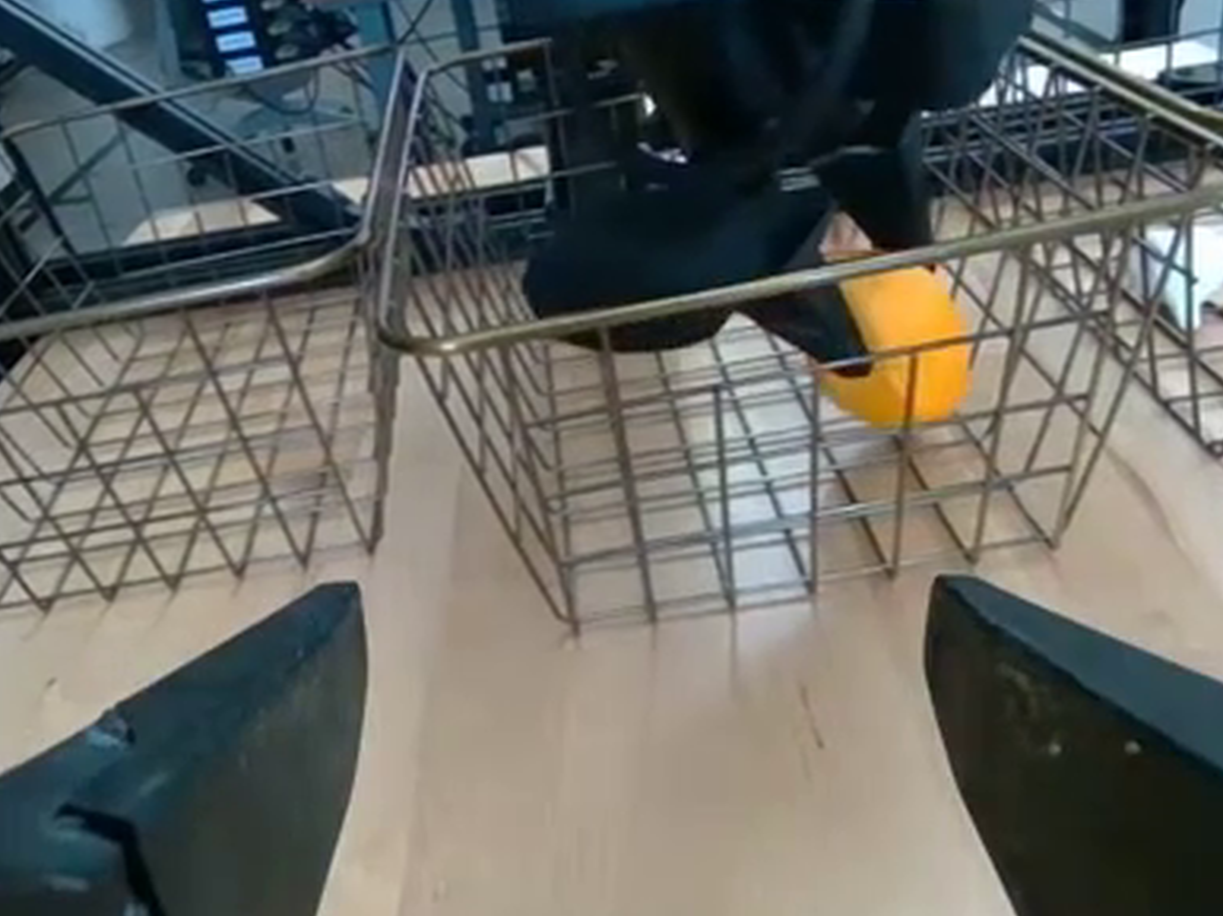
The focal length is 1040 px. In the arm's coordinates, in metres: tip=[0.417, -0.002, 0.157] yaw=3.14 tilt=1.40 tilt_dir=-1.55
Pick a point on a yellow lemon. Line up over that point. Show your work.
Yellow lemon: at (910, 391)
Where the gripper would land: below the image
Offset right in the image ≈ 0.092 m
Offset up in the image ≈ 0.208 m
Image right, in the arm's axes = (cos(yaw), sin(yaw)) = (cos(3.14), sin(3.14)) = (-1.000, 0.002)
Image up, in the arm's axes = (-sin(yaw), cos(yaw)) = (-0.002, -1.000)
Move = offset right · image right + offset up · image up = 0.092 · (-1.000, 0.002) + 0.208 · (-0.002, -1.000) = (-0.092, -0.208) m
Goal = tip + move = (0.417, -0.002) + (-0.092, -0.208) = (0.325, -0.210) m
Distance to move = √((-0.092)² + (-0.208)²) = 0.227 m
Lined up before the move (within 0.02 m)? 0.227 ≥ 0.02, so no
